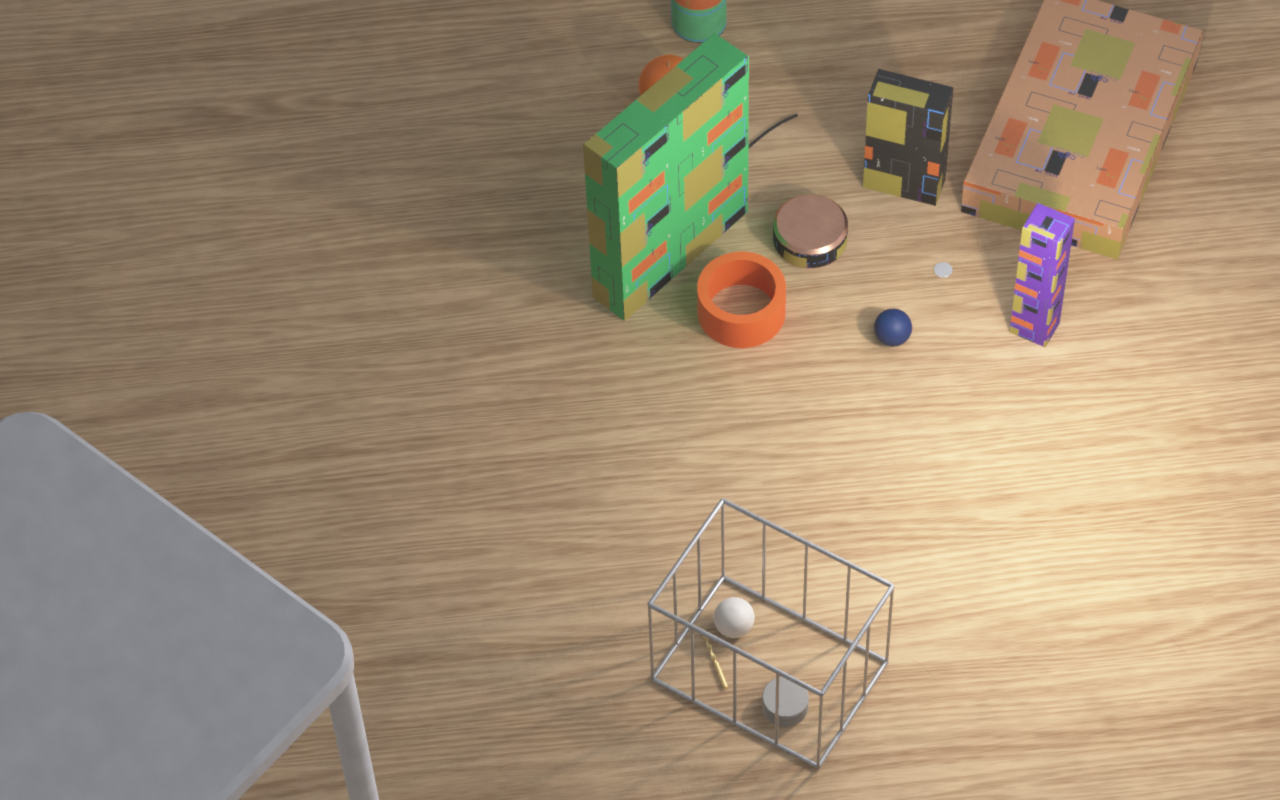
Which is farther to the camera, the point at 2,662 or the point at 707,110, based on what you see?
the point at 707,110

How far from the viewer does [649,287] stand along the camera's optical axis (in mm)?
3630

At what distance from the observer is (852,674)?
3.376 metres

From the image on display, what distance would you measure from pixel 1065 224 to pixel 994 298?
0.210 m

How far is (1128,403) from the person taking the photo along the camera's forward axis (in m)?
3.555

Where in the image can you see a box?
(668, 176)

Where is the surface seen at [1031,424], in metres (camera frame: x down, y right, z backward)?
(0.027, 0.429, -3.543)

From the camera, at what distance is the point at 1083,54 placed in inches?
147.83

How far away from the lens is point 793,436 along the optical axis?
3542 mm

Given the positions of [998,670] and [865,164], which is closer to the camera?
[998,670]

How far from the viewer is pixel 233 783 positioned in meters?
2.811

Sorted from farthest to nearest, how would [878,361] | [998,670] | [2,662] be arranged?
[878,361] → [998,670] → [2,662]

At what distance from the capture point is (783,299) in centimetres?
358.6

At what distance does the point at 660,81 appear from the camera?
346.5cm

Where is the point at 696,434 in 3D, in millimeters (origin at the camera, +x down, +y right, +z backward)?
(38, 62, -3547)

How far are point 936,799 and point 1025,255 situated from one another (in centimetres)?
60.5

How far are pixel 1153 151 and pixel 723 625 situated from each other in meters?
0.777

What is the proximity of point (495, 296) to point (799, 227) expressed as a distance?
1.158 feet
